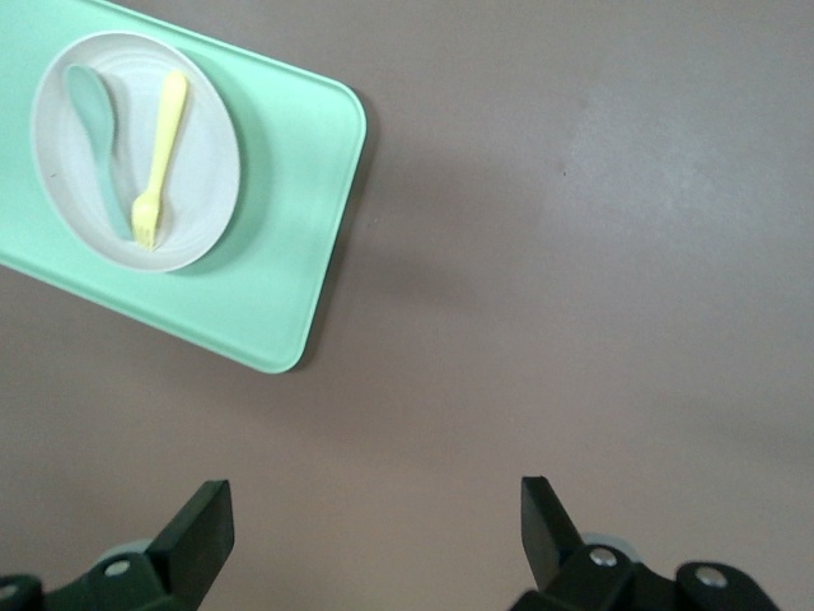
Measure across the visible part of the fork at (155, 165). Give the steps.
Actual size: about 15.8 cm
Opposite edges: (139, 244), (176, 70)
Apparent size = sqrt((176 - 139)^2 + (244 - 70)^2) = 178 px
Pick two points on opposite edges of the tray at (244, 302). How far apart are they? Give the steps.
Actual size: about 27.2 cm
Opposite edges: (106, 306), (200, 35)
Apparent size = sqrt((200 - 106)^2 + (306 - 35)^2) = 287 px
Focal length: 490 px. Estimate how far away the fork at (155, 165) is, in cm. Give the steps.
Distance from the camera = focal length * actual size / apparent size = 490 * 15.8 / 178 = 43.5 cm
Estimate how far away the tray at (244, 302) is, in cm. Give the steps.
Distance from the camera = focal length * actual size / apparent size = 490 * 27.2 / 287 = 46.4 cm
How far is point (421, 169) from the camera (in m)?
0.401
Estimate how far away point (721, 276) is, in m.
0.378
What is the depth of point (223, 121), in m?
0.418
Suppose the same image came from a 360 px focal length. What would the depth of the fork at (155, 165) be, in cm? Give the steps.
Distance from the camera = focal length * actual size / apparent size = 360 * 15.8 / 178 = 32.0 cm
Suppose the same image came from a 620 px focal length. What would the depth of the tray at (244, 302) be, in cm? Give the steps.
Distance from the camera = focal length * actual size / apparent size = 620 * 27.2 / 287 = 58.8 cm
